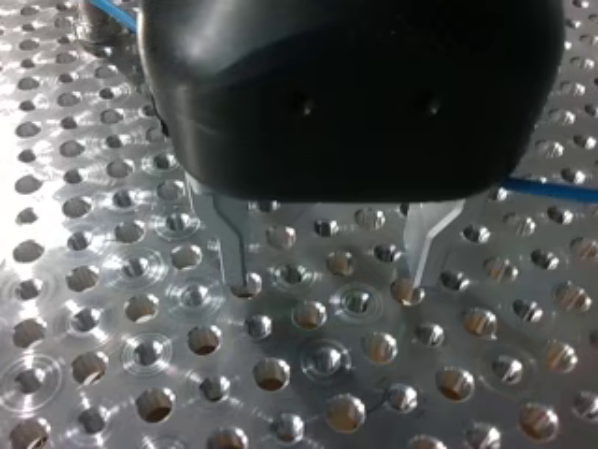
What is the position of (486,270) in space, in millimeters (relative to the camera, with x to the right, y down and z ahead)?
(54, 13, 163)

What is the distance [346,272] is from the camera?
0.161m

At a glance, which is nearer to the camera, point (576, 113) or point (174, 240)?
point (174, 240)

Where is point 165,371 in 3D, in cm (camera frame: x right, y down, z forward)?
(-3.3, 3.6, 13.8)

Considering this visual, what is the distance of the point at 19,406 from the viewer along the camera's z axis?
0.431ft

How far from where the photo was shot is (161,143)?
19.5cm

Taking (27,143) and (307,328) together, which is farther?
(27,143)

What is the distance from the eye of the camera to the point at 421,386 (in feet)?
0.451

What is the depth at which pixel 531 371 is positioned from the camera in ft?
0.463

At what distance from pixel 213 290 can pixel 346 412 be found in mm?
48

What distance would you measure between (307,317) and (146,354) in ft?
0.139

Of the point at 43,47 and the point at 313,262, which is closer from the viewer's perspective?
the point at 313,262

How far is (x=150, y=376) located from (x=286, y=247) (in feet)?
0.174

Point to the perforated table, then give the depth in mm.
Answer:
[28, 281], 155 mm

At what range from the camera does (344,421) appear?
13.1 centimetres

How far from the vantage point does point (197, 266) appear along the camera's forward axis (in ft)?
0.525

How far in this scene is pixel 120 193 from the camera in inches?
7.03
